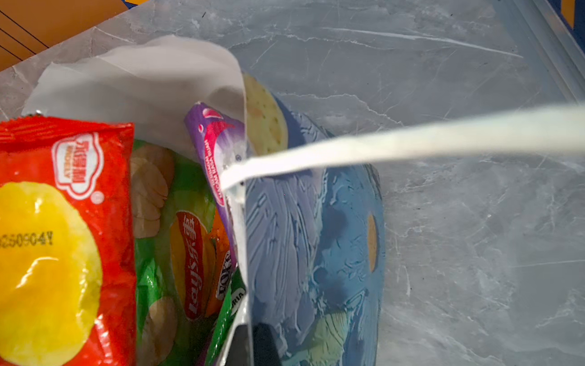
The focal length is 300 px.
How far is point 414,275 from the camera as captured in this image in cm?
33.3

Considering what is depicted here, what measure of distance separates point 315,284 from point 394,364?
0.238 m

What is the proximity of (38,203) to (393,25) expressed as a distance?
43.0cm

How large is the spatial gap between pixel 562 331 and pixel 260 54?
427 mm

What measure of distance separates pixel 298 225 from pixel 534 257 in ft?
0.980

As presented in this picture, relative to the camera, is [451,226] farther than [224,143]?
Yes

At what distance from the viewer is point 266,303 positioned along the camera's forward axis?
97 millimetres

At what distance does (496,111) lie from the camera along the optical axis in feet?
1.173

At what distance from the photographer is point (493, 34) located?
37.9cm

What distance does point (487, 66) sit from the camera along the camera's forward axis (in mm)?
371

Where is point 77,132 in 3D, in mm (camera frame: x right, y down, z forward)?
(-73, -16, 94)

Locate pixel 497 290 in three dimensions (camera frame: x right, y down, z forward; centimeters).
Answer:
(18.7, 9.2, 31.8)

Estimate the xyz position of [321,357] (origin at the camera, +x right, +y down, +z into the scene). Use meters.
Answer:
(0.011, 0.068, 0.134)

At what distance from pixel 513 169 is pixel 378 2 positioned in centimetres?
25.4

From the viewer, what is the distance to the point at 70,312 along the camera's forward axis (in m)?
0.092

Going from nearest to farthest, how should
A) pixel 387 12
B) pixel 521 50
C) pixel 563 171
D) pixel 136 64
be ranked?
pixel 136 64 → pixel 563 171 → pixel 521 50 → pixel 387 12

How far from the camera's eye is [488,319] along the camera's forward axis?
314mm

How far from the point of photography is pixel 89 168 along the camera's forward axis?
0.303 ft

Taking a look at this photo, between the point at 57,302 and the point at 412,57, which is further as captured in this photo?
the point at 412,57

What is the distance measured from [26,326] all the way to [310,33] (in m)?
0.430

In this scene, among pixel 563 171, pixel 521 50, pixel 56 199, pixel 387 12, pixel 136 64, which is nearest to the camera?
pixel 56 199

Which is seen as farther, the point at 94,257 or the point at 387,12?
the point at 387,12

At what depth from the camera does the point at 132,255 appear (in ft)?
0.332
